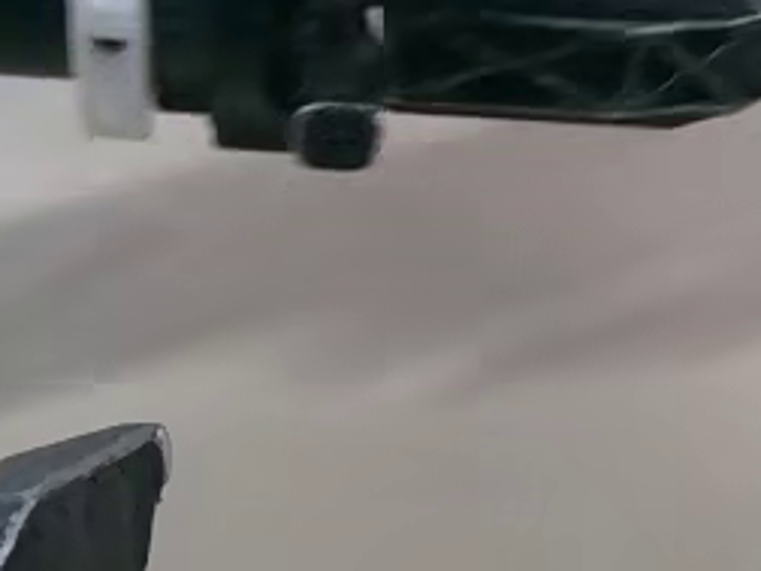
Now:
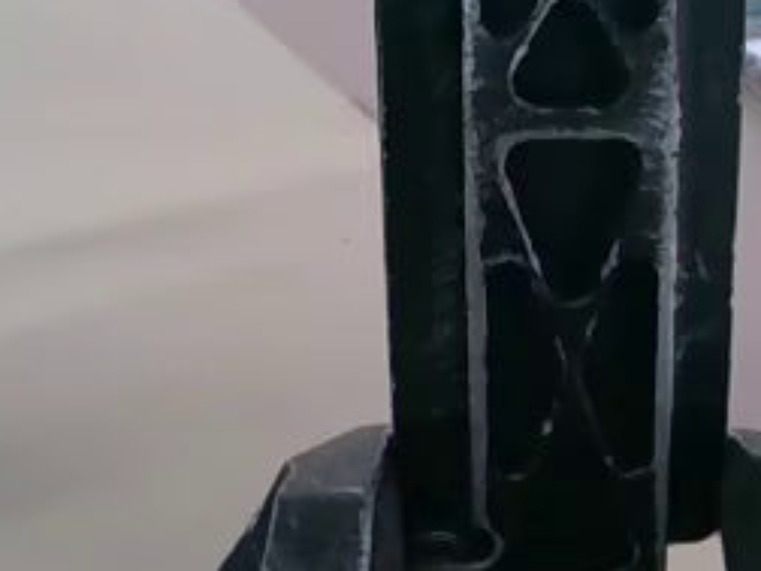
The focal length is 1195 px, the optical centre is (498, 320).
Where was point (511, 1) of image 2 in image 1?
moved
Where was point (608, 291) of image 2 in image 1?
moved
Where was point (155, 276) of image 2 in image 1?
out of view
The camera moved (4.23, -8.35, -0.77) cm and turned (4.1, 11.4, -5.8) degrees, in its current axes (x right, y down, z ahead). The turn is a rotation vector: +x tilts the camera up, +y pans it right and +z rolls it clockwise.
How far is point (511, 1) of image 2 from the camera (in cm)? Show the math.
In image 1: it moved, so can't triangulate
Depth ~ 8.4 cm
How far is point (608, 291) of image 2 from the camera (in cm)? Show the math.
In image 1: it moved, so can't triangulate
Depth ~ 8.7 cm
